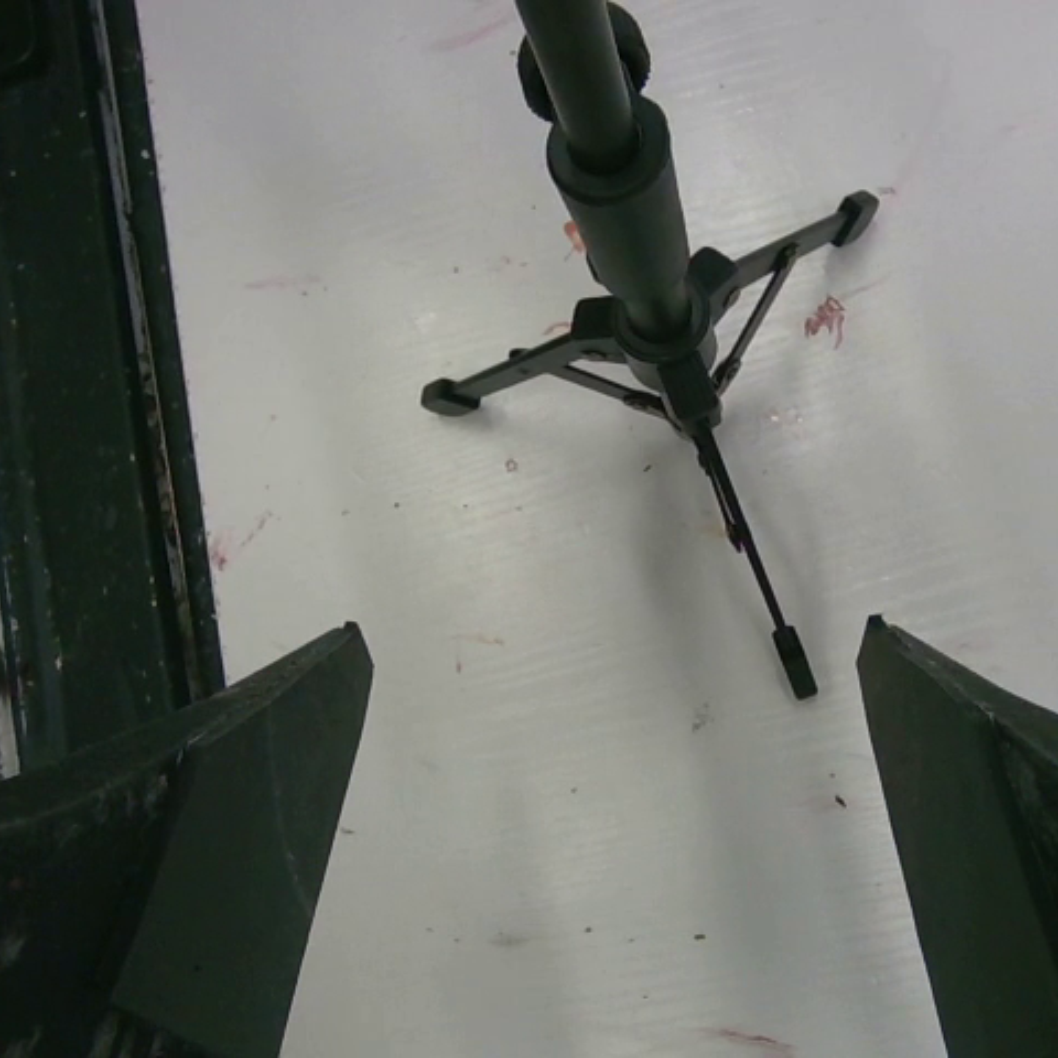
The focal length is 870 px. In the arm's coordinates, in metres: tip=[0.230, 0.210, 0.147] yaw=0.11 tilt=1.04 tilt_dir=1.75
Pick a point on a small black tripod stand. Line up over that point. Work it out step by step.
Small black tripod stand: pixel (585, 65)
Going straight down, the gripper lands at: (683, 663)
Gap right in the image ~ 0.007 m, ignoring height (the point only appears left of the landing spot because of the viewpoint)
Gap up in the image ~ 0.069 m
Image right, in the arm's axes = (cos(yaw), sin(yaw)) = (cos(0.11), sin(0.11)) = (0.994, 0.110)
Image up, in the arm's axes = (-sin(yaw), cos(yaw)) = (-0.110, 0.994)
Move = gap right * image right + gap up * image up = 0.007 * (0.994, 0.110) + 0.069 * (-0.110, 0.994) = (-0.001, 0.069) m
Goal = tip + move = (0.230, 0.210) + (-0.001, 0.069) = (0.229, 0.279) m
Distance to move = sqrt((-0.001)**2 + 0.069**2) = 0.069 m
Lined up already (within 0.02 m)? 0.069 >= 0.02, so no
